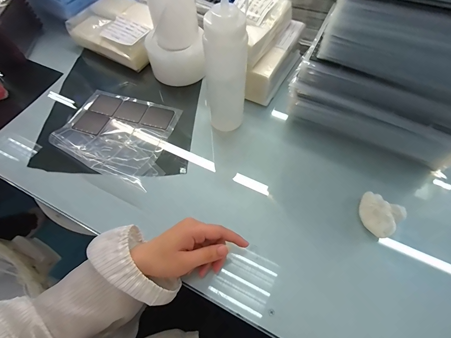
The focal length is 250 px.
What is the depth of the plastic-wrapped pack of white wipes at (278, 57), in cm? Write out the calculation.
Endpoints: (300, 21), (249, 100)
True span ≈ 19.4 cm
Span in pixels = sqrt((300 - 249)^2 + (100 - 21)^2) = 94 px
Distance from the camera = focal length * true span / span in pixels = 250 * 19.4 / 94 = 51.6 cm
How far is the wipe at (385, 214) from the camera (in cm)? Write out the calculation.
Endpoints: (361, 196), (405, 218)
True span ≈ 7.2 cm
Span in pixels = sqrt((405 - 361)^2 + (218 - 196)^2) = 49 px
Distance from the camera = focal length * true span / span in pixels = 250 * 7.2 / 49 = 36.7 cm
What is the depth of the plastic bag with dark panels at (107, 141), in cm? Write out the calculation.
Endpoints: (53, 131), (158, 175)
True span ≈ 21.7 cm
Span in pixels = sqrt((158 - 53)^2 + (175 - 131)^2) = 114 px
Distance from the camera = focal length * true span / span in pixels = 250 * 21.7 / 114 = 47.6 cm
